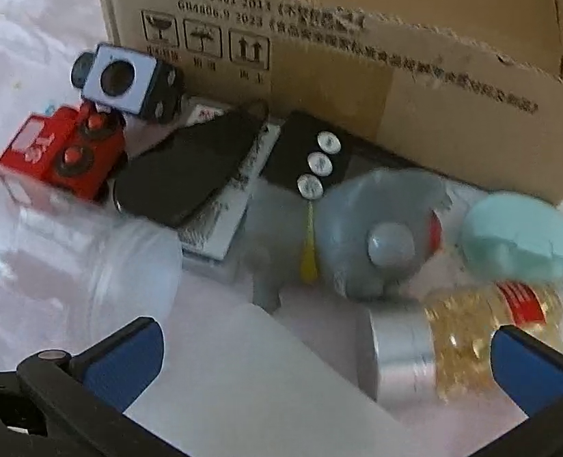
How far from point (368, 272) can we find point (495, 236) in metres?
0.070

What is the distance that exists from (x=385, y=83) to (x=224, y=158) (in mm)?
76

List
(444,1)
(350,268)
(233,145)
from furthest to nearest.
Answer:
(444,1), (233,145), (350,268)

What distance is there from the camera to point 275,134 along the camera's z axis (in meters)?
0.238

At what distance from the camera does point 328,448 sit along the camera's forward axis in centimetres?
17.5

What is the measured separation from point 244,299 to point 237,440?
0.058 meters

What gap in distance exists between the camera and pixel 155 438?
0.066m

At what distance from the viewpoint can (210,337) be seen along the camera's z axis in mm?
196

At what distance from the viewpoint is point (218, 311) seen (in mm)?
202

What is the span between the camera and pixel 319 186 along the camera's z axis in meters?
0.220

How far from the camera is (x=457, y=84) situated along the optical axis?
0.194m

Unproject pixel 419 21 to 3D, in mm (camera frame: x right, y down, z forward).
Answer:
(86, -132, 297)

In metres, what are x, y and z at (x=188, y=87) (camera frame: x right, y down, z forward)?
(-0.050, -0.073, 0.257)

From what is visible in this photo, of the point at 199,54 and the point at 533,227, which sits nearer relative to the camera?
the point at 533,227

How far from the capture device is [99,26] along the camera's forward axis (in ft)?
0.977

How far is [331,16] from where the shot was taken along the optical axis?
0.191m

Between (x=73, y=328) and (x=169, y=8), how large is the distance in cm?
14.7

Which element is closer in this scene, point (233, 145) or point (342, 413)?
point (342, 413)

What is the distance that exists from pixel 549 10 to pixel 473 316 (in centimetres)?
29.8

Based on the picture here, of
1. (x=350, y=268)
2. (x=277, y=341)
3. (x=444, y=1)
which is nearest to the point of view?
(x=350, y=268)

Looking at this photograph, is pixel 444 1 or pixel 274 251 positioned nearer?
pixel 274 251

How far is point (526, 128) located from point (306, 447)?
0.157 metres

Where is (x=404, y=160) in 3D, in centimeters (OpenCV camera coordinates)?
(5.9, -3.3, 23.9)
